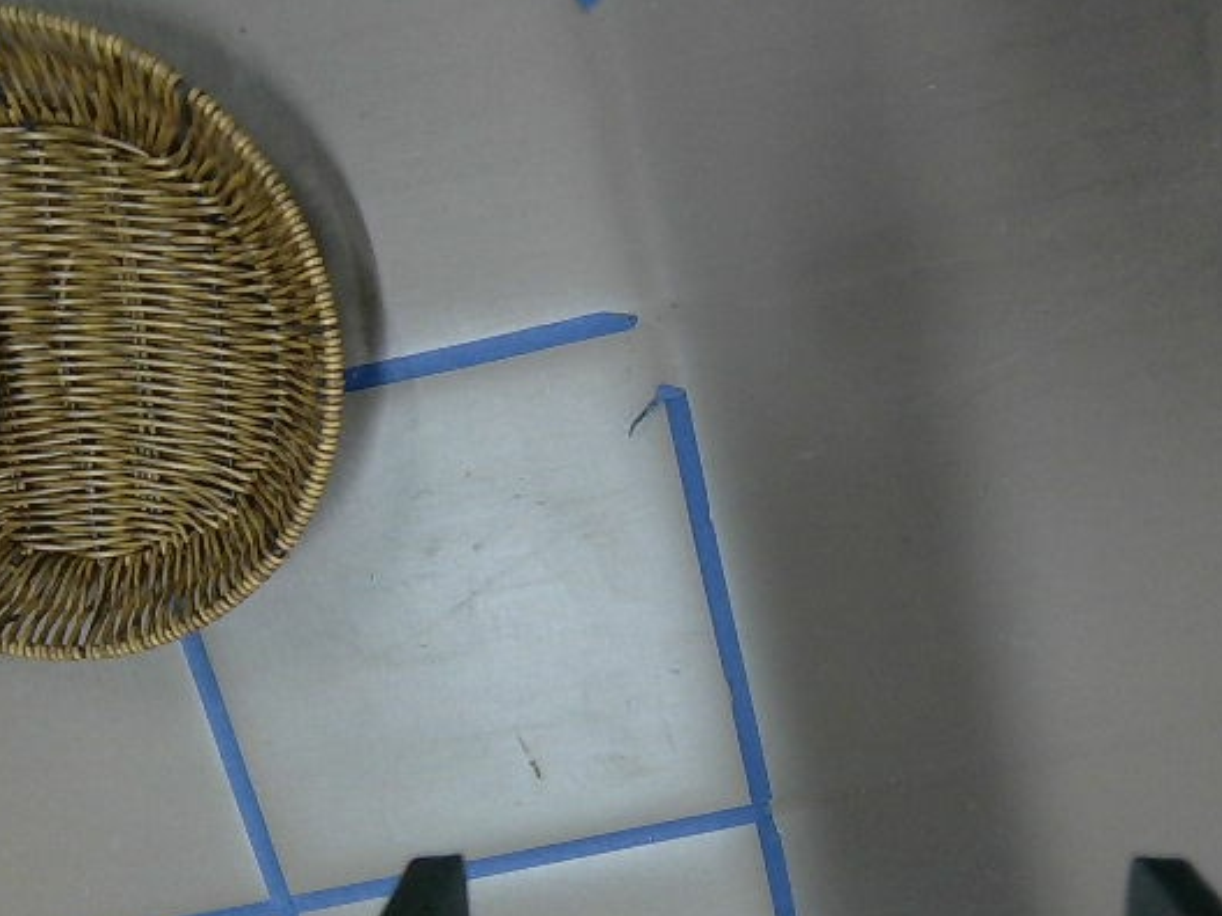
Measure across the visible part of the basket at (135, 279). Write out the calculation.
Real span: about 22.9 cm
Opposite edges: (140, 52), (140, 650)
Span in the image = 650 - 52 = 598 px
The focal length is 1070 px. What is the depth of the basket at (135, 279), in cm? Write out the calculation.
Distance from the camera = focal length * real span / span in the image = 1070 * 22.9 / 598 = 41.0 cm
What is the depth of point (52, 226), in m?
0.426
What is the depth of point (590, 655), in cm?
47.9
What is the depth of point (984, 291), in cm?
44.4
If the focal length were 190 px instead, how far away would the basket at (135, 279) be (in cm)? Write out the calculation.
Distance from the camera = focal length * real span / span in the image = 190 * 22.9 / 598 = 7.3 cm
